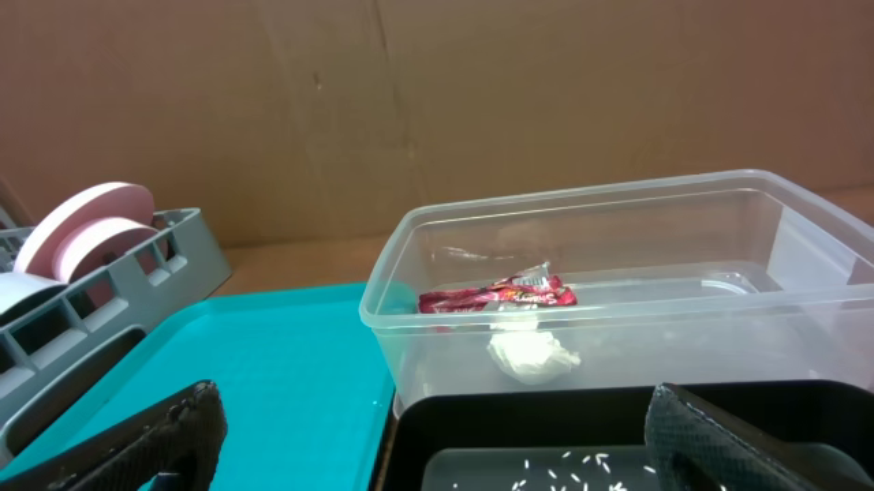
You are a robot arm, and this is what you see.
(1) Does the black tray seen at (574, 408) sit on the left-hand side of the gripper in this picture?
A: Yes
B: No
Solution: B
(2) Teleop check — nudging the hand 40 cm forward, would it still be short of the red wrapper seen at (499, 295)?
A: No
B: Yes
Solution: A
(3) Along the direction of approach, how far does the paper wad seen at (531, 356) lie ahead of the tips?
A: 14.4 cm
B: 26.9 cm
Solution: A
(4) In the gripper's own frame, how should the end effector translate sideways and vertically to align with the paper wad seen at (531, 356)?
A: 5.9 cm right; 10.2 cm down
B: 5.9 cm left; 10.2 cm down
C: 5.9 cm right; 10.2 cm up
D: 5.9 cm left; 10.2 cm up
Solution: A
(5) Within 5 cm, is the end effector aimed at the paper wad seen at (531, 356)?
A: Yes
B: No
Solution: B
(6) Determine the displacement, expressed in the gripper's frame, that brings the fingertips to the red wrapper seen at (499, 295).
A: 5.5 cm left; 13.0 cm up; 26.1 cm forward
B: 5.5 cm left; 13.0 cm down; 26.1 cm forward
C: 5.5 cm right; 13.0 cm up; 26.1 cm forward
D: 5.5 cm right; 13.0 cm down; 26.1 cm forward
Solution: D
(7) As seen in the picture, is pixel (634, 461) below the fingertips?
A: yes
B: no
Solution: A
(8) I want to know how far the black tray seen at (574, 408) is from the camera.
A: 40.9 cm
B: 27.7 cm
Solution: B
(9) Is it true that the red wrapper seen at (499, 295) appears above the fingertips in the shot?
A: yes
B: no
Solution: A
